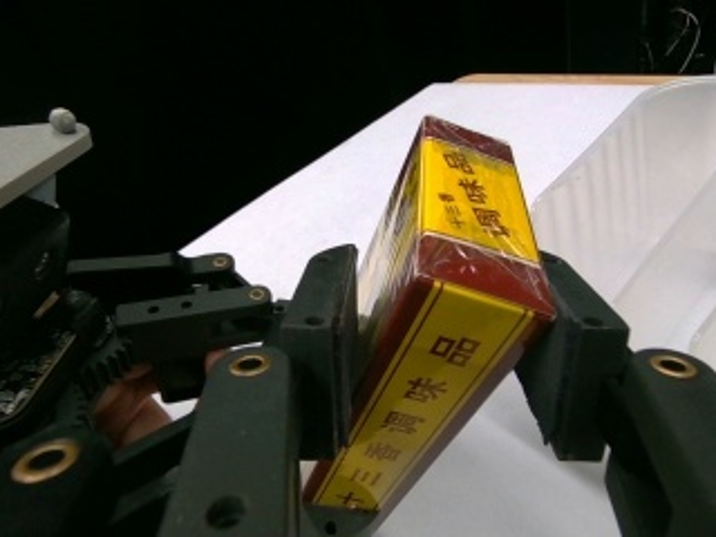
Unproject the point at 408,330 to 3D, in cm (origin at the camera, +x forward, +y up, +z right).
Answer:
(7.5, -1.0, 0.8)

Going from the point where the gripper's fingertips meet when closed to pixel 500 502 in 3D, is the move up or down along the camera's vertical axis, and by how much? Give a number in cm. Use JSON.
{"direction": "down", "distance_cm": 8.8}

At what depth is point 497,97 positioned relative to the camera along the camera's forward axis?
1.695 feet

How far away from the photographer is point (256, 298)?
16.9 centimetres

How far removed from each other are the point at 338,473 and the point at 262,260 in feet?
1.026

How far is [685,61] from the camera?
1606 millimetres

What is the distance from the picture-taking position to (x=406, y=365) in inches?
3.16

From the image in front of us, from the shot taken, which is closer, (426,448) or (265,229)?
(426,448)

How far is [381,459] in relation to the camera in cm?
9.7

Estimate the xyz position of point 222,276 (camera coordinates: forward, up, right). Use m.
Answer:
(0.182, -0.003, -0.049)

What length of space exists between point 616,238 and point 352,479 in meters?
0.185

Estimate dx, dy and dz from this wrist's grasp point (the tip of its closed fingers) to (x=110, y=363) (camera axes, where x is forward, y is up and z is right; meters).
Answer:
(0.043, -0.023, -0.092)

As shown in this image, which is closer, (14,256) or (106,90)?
(14,256)

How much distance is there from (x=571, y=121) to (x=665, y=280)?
27.2cm

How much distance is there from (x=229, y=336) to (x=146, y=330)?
2.6 cm

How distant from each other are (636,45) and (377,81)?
0.811m

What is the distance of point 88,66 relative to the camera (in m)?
0.835

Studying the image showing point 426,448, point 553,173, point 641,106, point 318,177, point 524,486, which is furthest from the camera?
point 318,177

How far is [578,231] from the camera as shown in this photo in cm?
20.7

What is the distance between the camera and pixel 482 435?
21.8cm

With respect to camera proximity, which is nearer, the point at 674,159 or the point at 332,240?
the point at 674,159

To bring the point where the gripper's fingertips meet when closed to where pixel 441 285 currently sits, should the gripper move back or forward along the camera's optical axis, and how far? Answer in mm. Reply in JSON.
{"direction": "back", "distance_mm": 42}

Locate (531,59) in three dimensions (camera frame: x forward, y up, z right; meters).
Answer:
(1.356, 0.600, 0.498)

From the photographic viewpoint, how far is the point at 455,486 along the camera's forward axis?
205 mm

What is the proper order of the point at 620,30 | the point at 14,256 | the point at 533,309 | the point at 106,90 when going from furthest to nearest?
the point at 620,30 → the point at 106,90 → the point at 14,256 → the point at 533,309

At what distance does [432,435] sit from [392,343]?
0.086 feet

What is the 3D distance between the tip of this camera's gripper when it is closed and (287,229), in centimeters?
33.9
